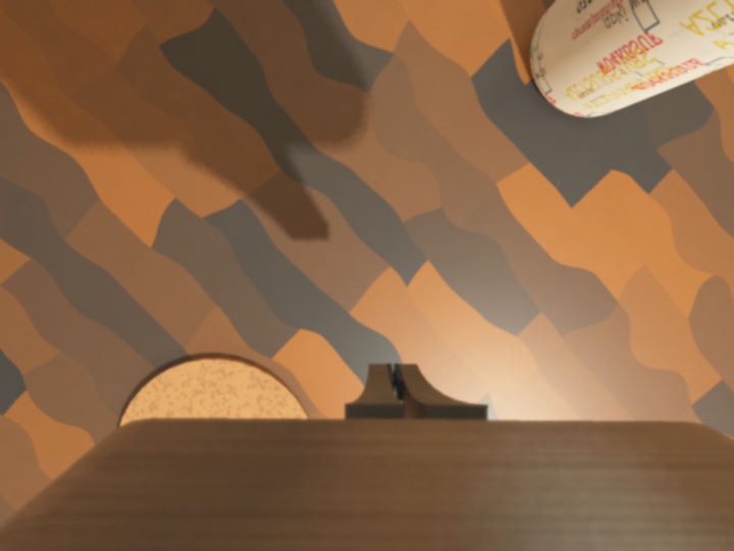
[request] How far are the spot at pixel (554, 251) and the spot at pixel (277, 187) from each other?
1. 5.1 in
2. 11.1 in
[reply] 1
[request] I'd like the distance from the camera to the spot at pixel (434, 27).
1. 17.8 in
2. 8.5 in
[reply] 2
[request] Please estimate how far the spot at pixel (180, 292) lies from the spot at pixel (434, 27).
1. 9.6 in
2. 6.4 in
[reply] 2
[request] What distance separates the spot at pixel (343, 23) from the spot at pixel (705, 319)?
1. 16.4 in
2. 4.4 in
3. 8.5 in
4. 2.3 in
[reply] 3
[request] the depth at the spot at pixel (277, 187)?
1. 15.6 in
2. 28.0 in
3. 8.7 in
4. 4.9 in
[reply] 3
[request] What's the camera's distance to the spot at pixel (705, 319)?
1. 20.0 in
2. 43.2 in
3. 9.3 in
[reply] 3
[request] I need to know: is the spot at pixel (554, 251) over 6 in from the camera?
1. No
2. Yes
[reply] 2
[request] Let me know the depth of the spot at pixel (180, 292).
1. 8.9 in
2. 1.4 in
3. 4.8 in
4. 2.6 in
[reply] 1
